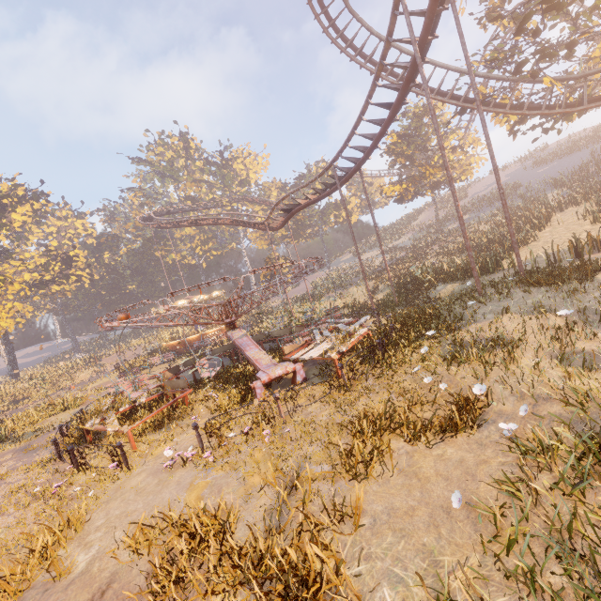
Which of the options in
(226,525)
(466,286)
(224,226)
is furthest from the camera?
(224,226)

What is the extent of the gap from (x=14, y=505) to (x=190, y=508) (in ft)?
17.1

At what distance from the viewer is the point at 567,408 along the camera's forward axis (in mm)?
4523

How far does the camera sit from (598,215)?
1875 centimetres

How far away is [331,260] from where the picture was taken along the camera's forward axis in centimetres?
7244

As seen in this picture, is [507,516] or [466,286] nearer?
[507,516]

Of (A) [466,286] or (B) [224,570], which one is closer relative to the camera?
(B) [224,570]

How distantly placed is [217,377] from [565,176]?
45484mm

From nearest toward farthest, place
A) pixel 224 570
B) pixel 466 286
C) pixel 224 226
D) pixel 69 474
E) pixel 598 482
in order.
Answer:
pixel 598 482, pixel 224 570, pixel 69 474, pixel 466 286, pixel 224 226

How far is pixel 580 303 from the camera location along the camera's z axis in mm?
8406

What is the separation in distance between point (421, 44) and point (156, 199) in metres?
76.5

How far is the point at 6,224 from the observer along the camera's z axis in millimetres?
39906

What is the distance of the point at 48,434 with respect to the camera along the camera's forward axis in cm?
1328

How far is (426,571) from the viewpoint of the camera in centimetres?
303

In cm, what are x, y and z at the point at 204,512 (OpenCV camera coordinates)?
(-148, 325, 462)

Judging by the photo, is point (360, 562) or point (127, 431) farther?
point (127, 431)

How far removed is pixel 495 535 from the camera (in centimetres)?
300

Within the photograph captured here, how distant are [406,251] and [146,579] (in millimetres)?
43399

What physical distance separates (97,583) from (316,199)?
20.3m

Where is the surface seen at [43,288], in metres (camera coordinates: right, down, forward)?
(-37.47, -1.71, 43.84)

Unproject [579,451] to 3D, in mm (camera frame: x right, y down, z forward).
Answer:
(3512, 1895, 3777)

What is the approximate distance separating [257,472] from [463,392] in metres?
4.57

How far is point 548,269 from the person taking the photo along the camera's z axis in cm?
1170
